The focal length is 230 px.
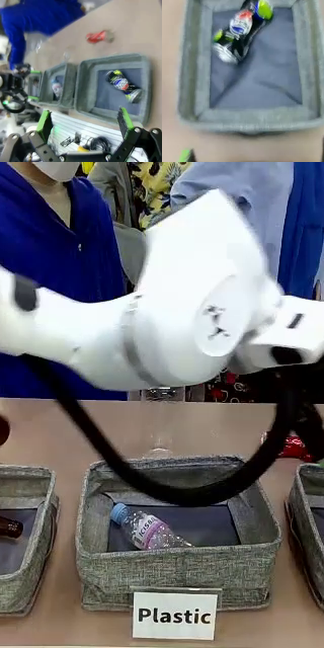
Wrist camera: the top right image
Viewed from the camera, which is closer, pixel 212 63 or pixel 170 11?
pixel 212 63

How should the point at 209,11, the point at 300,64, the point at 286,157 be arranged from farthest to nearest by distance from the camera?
the point at 209,11
the point at 300,64
the point at 286,157

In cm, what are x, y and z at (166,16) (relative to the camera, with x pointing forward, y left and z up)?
(46.9, 16.8, 14.3)

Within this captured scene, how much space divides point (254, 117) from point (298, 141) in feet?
0.28

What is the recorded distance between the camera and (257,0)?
0.39 metres

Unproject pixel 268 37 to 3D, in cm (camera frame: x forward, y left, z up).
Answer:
(41.9, -4.8, 8.1)

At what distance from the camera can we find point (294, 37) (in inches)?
16.23

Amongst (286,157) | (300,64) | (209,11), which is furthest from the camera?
(209,11)

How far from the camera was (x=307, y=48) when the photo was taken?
1.307ft

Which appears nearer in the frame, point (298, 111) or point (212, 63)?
point (298, 111)

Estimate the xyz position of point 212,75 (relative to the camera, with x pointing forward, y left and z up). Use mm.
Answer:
(407, 55, 10)

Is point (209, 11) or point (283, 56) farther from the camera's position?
point (209, 11)

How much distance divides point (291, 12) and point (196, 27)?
18.7cm

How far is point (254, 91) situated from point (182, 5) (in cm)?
25.4

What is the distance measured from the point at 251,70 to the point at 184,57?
121mm

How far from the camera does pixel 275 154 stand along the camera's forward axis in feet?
1.18

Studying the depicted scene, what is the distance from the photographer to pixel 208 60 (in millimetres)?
413

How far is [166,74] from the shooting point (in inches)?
16.81

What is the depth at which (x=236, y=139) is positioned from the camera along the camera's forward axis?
1.231ft

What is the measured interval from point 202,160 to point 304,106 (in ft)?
0.65

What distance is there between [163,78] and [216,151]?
0.17m

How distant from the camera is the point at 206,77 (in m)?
0.40

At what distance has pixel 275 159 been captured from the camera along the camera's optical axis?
35.9cm
